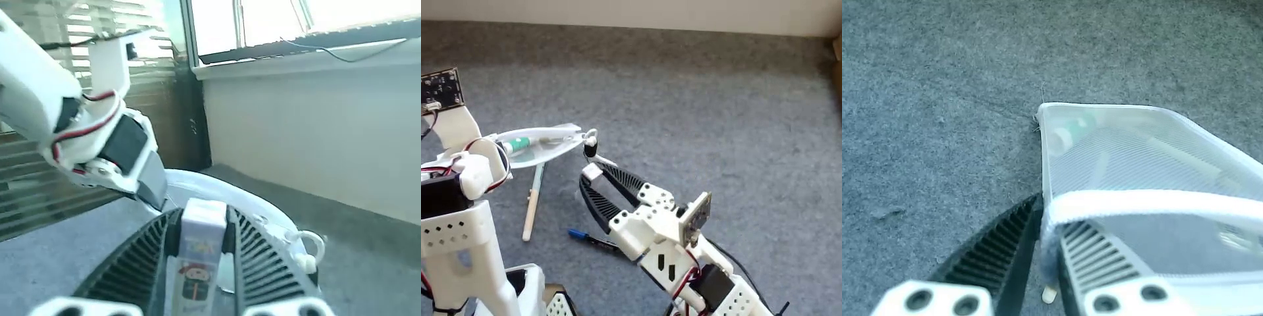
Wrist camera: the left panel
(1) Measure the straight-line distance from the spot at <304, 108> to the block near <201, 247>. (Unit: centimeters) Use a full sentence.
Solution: Measured in 3D, the distance from the spot at <304, 108> to the block near <201, 247> is 49.5 centimeters.
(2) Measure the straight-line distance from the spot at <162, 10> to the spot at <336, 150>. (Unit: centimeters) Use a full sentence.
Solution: Measured in 3D, the distance from the spot at <162, 10> to the spot at <336, 150> is 57.3 centimeters.
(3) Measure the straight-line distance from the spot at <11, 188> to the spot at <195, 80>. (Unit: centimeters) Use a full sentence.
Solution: Measured in 3D, the distance from the spot at <11, 188> to the spot at <195, 80> is 50.7 centimeters.
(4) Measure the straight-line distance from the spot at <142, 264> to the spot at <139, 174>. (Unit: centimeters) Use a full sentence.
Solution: Measured in 3D, the distance from the spot at <142, 264> to the spot at <139, 174> is 13.5 centimeters.
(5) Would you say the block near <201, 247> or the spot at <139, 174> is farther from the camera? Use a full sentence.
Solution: When the block near <201, 247> and the spot at <139, 174> are compared by camera distance, the farther is the spot at <139, 174>.
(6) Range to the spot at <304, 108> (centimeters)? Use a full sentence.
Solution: In this image, the depth of the spot at <304, 108> is roughly 56.4 centimeters.
